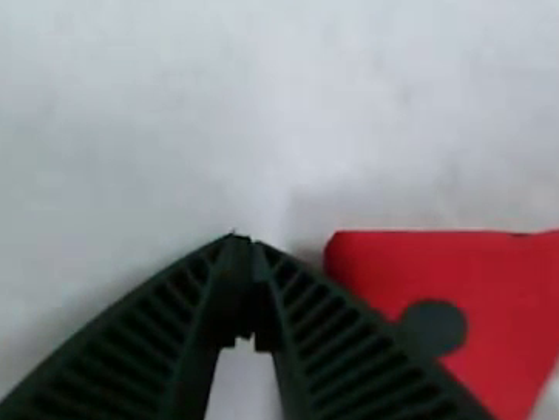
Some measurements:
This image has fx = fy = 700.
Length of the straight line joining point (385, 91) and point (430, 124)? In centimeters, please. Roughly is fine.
Roughly 1 centimetre.
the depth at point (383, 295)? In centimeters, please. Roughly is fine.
Roughly 13 centimetres.
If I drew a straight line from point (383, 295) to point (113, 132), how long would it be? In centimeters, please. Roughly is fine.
Roughly 6 centimetres.
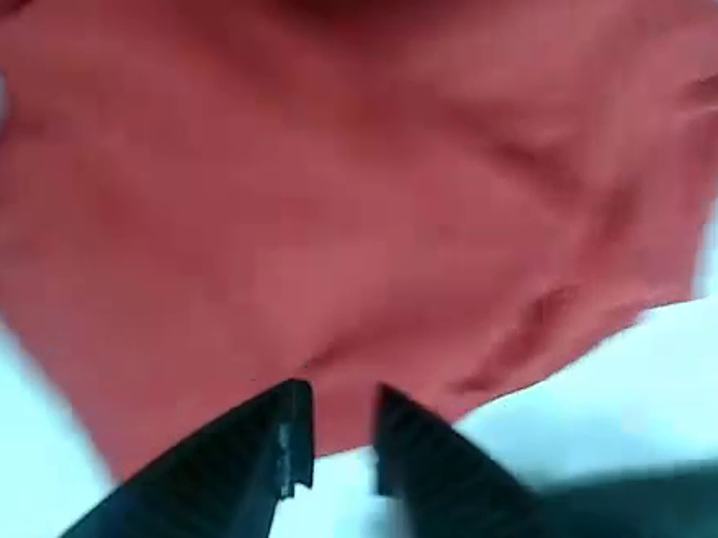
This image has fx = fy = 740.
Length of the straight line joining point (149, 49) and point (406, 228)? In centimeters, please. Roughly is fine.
Roughly 7 centimetres.
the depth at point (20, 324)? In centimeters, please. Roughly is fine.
Roughly 20 centimetres.
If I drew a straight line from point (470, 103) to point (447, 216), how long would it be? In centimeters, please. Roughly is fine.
Roughly 3 centimetres.
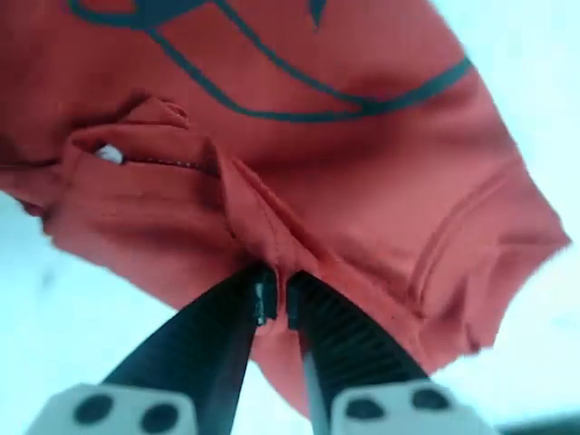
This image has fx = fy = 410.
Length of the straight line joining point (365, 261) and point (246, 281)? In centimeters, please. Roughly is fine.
Roughly 4 centimetres.
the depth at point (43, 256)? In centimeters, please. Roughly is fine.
Roughly 15 centimetres.
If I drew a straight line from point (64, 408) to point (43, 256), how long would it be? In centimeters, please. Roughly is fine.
Roughly 10 centimetres.
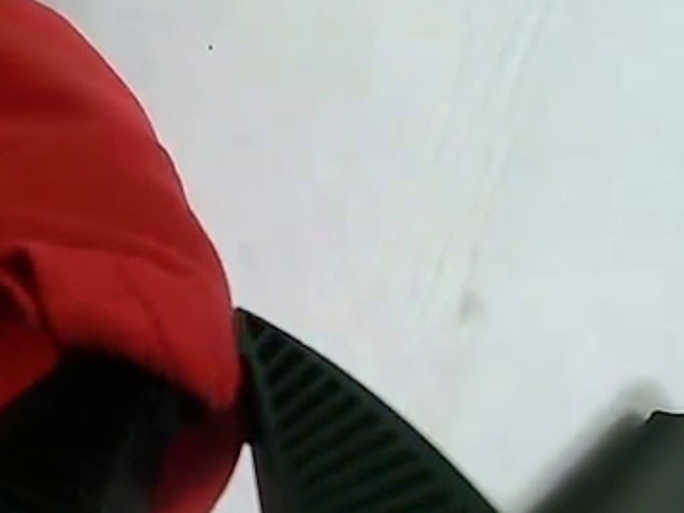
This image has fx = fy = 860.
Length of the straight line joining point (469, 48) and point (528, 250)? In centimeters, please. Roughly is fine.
Roughly 6 centimetres.
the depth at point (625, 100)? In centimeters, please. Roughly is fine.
Roughly 24 centimetres.
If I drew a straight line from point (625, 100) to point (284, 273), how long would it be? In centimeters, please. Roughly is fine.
Roughly 10 centimetres.
